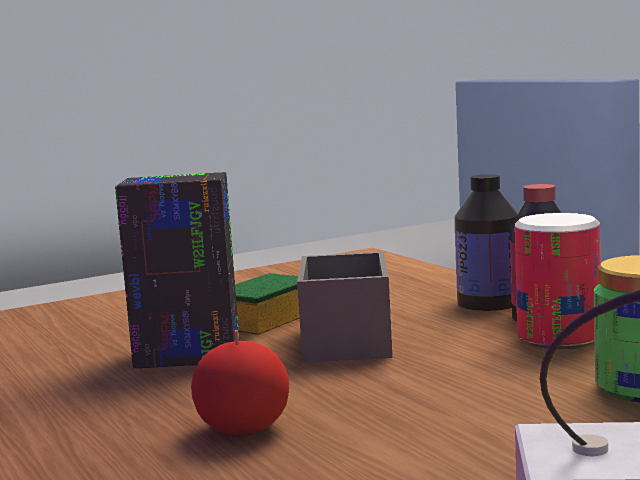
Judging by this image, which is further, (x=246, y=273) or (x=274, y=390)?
(x=246, y=273)

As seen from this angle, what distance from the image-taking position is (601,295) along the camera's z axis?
0.757 m

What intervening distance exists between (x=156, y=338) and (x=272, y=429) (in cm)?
20.1

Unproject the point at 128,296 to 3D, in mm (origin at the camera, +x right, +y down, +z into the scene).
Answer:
(-169, 50, 896)

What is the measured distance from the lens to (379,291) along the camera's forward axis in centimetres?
88.3

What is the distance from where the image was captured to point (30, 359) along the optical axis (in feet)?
3.141

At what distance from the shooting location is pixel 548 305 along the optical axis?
2.893 ft

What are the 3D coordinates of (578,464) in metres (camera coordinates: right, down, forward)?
(0.140, 0.121, 0.548)

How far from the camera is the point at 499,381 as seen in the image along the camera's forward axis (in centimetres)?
81.6

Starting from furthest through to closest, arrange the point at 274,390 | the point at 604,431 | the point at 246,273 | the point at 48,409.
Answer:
1. the point at 246,273
2. the point at 48,409
3. the point at 274,390
4. the point at 604,431

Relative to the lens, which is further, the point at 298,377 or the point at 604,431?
the point at 298,377

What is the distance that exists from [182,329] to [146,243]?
0.273ft

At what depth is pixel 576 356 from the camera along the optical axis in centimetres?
86.8

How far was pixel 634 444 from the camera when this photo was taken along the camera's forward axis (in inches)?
22.42

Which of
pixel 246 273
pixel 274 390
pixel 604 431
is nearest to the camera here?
pixel 604 431

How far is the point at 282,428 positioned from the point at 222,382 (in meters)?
0.068

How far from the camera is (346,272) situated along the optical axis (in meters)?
0.989

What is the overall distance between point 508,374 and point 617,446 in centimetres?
26.4

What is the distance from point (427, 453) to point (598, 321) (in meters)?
0.180

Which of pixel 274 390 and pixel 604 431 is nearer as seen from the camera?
pixel 604 431

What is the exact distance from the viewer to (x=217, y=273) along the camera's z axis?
0.892 metres

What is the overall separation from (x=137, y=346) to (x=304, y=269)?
0.543 feet

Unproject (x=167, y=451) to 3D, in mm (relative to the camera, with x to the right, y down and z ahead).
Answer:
(-107, 149, 713)
